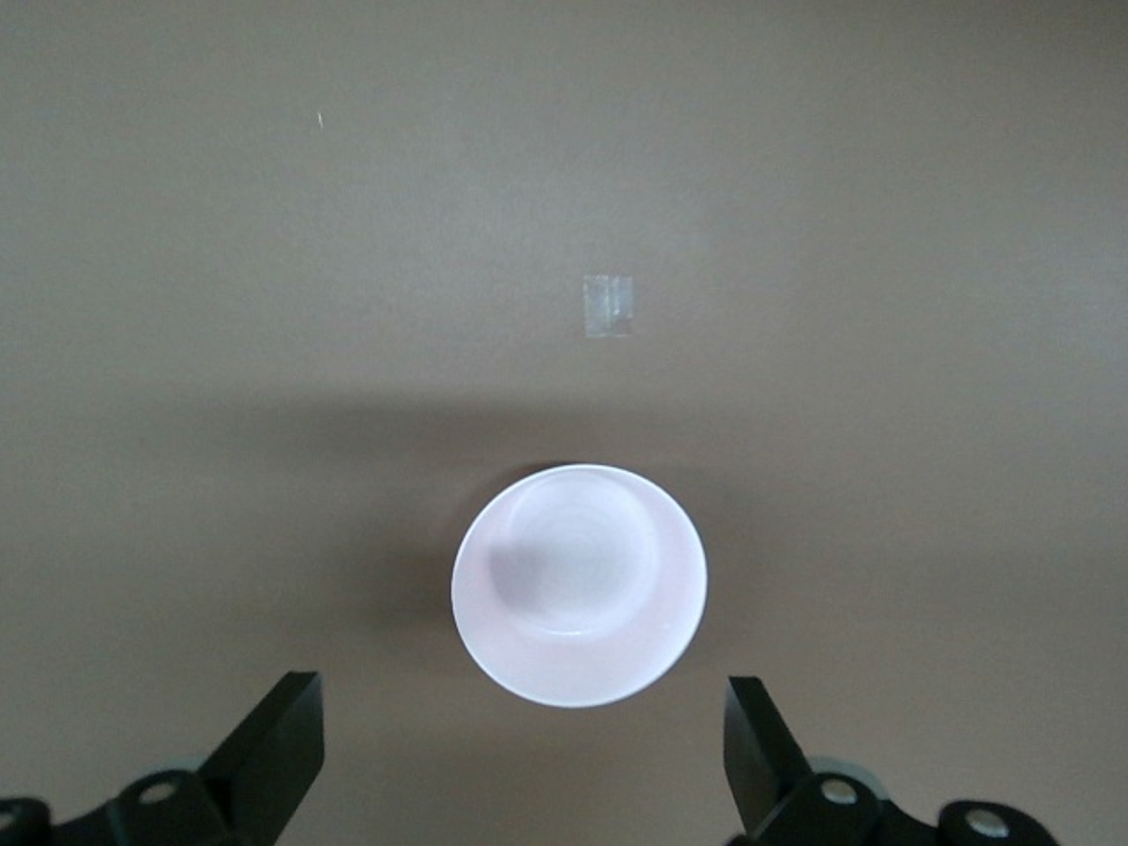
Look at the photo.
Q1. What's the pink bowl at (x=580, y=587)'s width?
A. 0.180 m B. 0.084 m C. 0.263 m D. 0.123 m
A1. D. 0.123 m

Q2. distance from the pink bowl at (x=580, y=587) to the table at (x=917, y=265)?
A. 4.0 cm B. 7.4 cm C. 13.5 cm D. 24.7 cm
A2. D. 24.7 cm

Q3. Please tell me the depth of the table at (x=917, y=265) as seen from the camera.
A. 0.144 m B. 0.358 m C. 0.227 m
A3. B. 0.358 m

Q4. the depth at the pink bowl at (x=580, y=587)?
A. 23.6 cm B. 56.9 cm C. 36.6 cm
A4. C. 36.6 cm

